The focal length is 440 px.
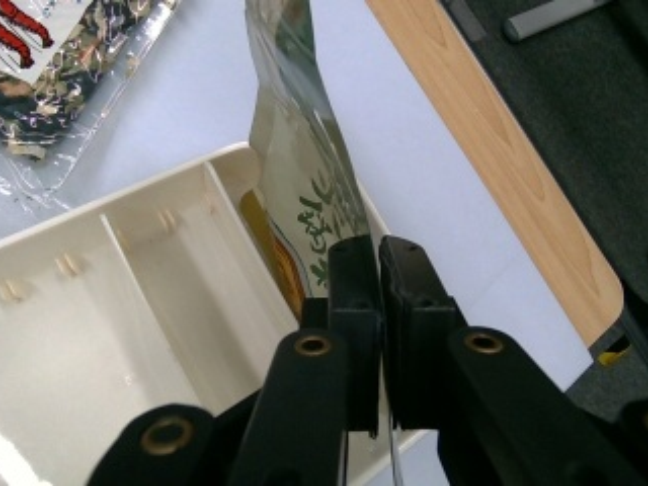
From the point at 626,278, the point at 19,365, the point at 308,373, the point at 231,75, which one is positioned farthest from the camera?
the point at 626,278

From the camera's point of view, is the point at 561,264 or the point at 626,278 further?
the point at 626,278

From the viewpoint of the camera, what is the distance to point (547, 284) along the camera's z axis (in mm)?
317

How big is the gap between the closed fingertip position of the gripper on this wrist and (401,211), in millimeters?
178

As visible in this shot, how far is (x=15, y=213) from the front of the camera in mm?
220

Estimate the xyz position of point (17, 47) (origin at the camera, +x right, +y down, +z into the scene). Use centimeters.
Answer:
(-15.6, -9.9, 22.6)

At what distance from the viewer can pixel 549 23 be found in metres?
1.253

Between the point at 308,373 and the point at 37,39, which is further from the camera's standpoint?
the point at 37,39

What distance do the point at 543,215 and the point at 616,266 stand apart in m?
1.062

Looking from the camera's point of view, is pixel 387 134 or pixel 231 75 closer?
pixel 231 75

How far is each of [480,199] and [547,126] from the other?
109.0cm

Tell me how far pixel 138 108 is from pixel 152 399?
0.158 metres

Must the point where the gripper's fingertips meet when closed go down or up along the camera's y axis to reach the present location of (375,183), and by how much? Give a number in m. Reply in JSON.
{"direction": "up", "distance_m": 0.045}

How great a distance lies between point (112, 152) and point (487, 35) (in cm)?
125.5

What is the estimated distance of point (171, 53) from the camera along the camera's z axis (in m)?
0.263

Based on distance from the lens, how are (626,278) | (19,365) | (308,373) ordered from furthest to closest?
(626,278), (19,365), (308,373)

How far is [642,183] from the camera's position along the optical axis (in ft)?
4.143

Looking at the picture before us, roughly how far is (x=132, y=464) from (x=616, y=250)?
4.633ft

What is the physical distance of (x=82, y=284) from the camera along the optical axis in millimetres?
220

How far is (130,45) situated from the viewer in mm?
245

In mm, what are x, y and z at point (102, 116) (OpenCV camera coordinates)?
(-117, -67, 234)

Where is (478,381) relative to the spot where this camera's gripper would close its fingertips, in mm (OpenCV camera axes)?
(10, 13, -52)

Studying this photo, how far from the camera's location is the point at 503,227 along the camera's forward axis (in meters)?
0.301

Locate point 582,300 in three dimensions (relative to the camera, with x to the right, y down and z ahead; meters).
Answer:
(0.196, 0.044, 0.327)

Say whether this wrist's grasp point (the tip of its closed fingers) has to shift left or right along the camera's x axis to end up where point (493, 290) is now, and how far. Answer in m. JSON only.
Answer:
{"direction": "right", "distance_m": 0.101}

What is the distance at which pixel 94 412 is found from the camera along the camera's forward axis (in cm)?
21.1

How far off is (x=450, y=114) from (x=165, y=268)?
0.227 metres
